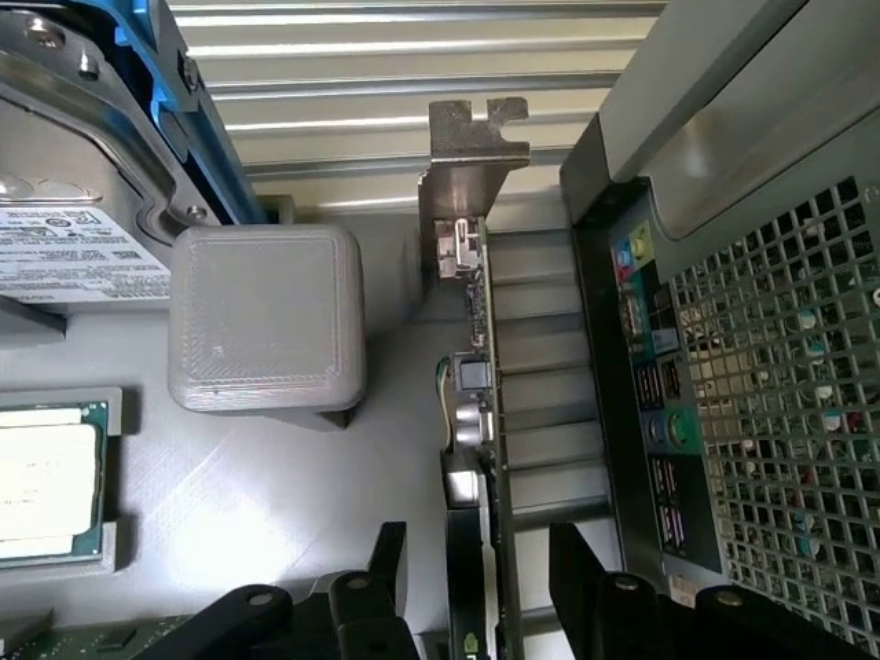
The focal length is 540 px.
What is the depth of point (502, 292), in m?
0.238
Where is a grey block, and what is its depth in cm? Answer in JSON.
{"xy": [268, 316], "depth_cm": 7.9}
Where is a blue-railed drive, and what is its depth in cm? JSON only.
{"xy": [81, 180], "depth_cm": 11.0}
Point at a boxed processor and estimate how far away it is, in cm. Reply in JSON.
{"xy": [48, 475], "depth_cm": 18.6}
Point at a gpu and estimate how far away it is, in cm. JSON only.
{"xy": [480, 294], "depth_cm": 14.4}
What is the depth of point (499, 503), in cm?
13.9
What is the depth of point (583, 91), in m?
0.263
